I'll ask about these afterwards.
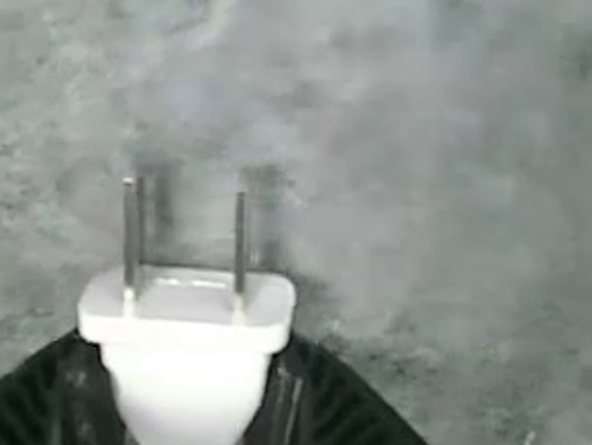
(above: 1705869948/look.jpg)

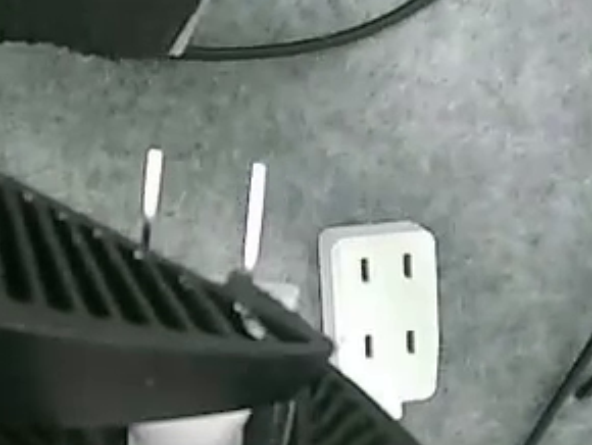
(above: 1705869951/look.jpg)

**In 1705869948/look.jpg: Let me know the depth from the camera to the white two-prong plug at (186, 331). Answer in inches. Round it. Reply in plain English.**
4 inches, roughly.

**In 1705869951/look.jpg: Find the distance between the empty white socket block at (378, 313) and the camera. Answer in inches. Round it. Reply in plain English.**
10 inches.

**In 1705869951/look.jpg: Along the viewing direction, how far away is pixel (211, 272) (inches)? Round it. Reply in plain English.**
10 inches, roughly.

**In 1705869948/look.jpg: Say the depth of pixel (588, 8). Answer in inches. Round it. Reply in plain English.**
Roughly 4 inches from the viewpoint.

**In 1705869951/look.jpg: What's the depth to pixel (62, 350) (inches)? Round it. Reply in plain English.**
I'd say 3 inches.

